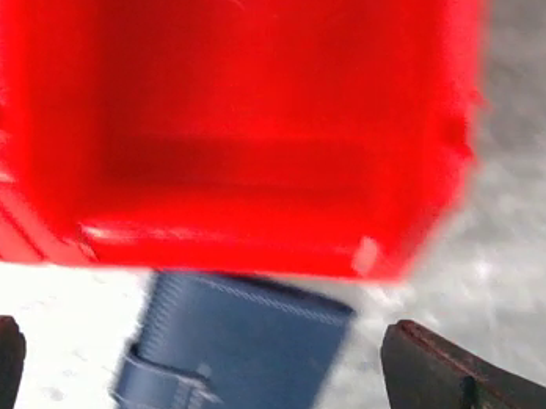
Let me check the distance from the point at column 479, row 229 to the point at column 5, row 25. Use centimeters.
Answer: 17.6
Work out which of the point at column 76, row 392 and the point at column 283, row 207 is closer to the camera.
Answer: point at column 283, row 207
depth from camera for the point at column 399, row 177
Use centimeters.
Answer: 18.7
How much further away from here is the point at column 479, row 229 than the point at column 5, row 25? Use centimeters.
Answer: 9.2
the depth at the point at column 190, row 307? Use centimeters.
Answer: 22.0
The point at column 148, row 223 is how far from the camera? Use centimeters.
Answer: 19.2
